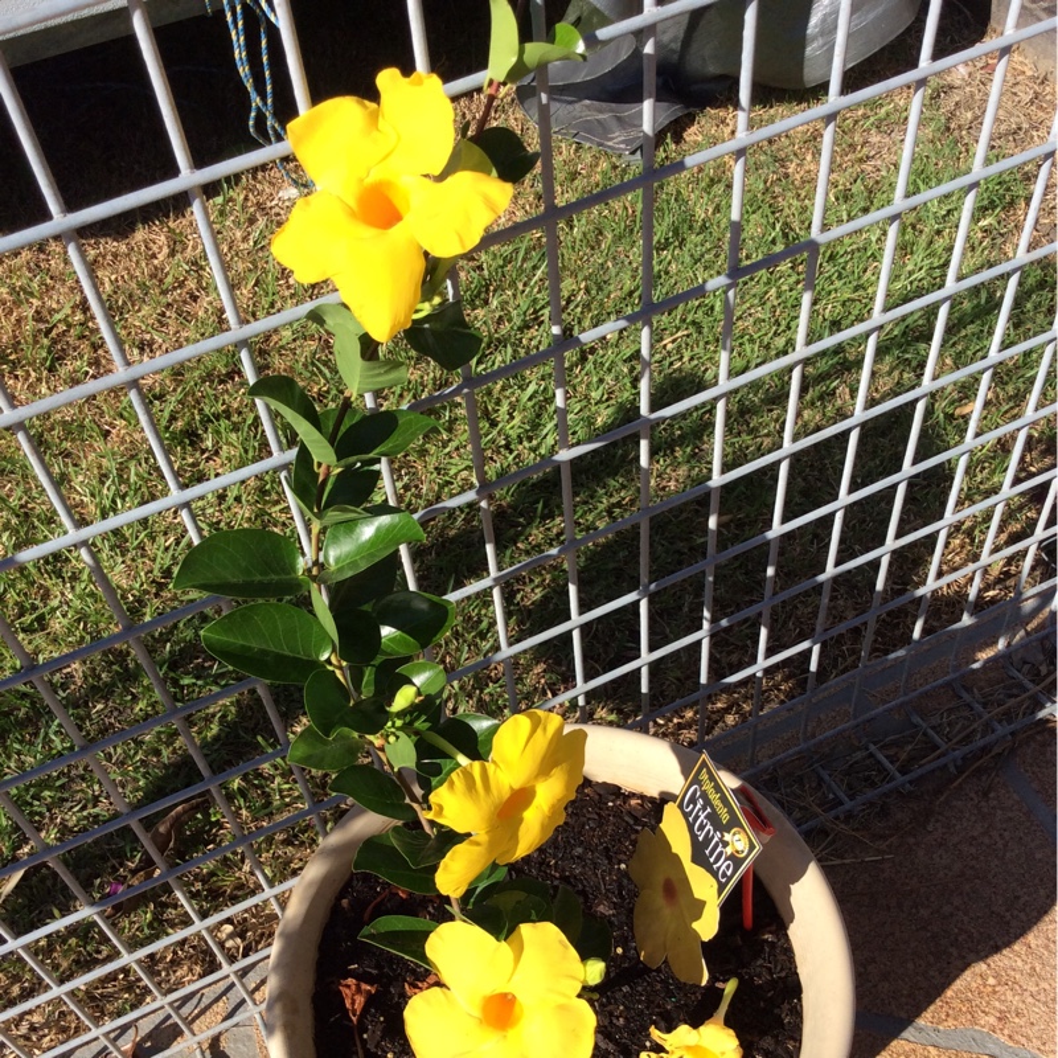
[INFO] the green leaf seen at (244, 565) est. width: 0.03 m
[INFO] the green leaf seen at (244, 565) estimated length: 0.05 m
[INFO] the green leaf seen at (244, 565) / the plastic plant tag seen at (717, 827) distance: 0.28 m
